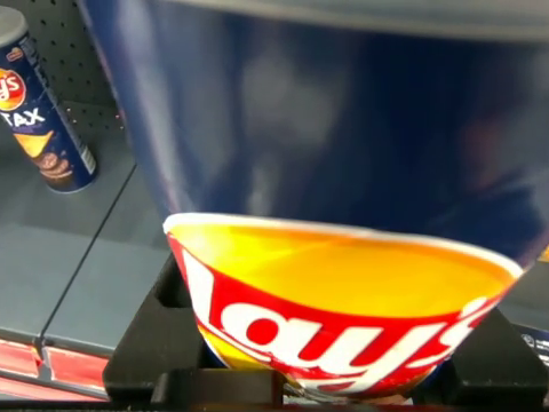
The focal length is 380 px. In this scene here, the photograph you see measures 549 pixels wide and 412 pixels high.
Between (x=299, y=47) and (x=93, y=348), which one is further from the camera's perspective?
(x=93, y=348)

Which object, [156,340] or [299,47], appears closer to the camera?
[299,47]

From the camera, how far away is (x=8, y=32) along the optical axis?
0.319 meters

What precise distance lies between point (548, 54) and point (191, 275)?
5.4cm

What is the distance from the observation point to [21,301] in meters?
0.386

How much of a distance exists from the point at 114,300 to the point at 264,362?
1.192 ft

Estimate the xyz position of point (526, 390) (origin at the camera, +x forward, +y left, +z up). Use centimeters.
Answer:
(6.8, -4.7, -3.5)

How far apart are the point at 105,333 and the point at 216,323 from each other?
0.355 metres

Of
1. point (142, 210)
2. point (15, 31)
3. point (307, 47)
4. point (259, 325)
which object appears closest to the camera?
point (307, 47)

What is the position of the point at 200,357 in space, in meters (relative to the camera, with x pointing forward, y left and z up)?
(0.074, 0.015, -0.030)

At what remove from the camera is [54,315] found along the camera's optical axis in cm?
37.8

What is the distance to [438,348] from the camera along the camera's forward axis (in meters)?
0.063

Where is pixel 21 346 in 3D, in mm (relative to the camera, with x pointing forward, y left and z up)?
(363, 250, -138)

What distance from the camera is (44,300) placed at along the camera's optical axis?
38.6 centimetres

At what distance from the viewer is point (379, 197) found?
4.3 cm

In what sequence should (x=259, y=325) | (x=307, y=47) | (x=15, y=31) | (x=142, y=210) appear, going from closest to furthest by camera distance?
(x=307, y=47)
(x=259, y=325)
(x=15, y=31)
(x=142, y=210)

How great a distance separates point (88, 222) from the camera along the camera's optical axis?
43.8cm

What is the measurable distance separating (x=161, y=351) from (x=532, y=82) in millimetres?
75

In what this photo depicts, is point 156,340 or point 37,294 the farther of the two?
point 37,294

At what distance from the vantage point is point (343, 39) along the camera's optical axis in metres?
0.033

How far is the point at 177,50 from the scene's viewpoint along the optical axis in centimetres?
3.7

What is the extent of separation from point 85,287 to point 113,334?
6.5cm
